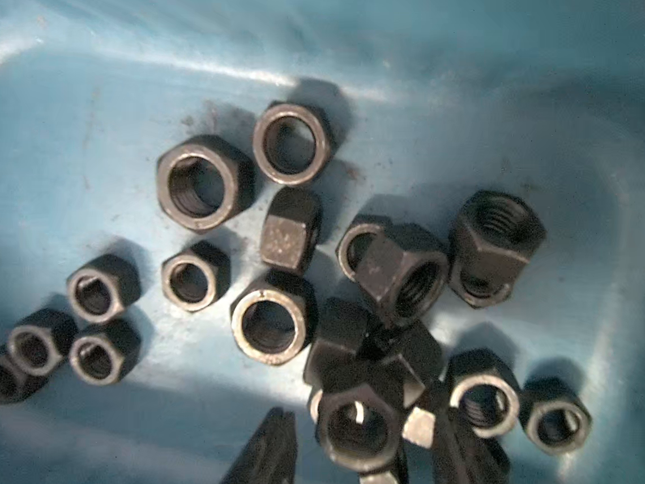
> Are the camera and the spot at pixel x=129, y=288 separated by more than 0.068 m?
yes
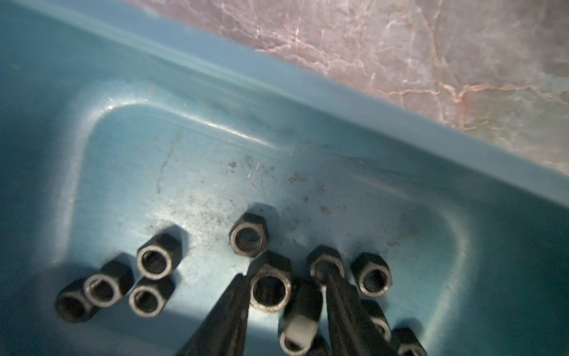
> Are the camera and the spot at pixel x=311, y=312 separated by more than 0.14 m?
no
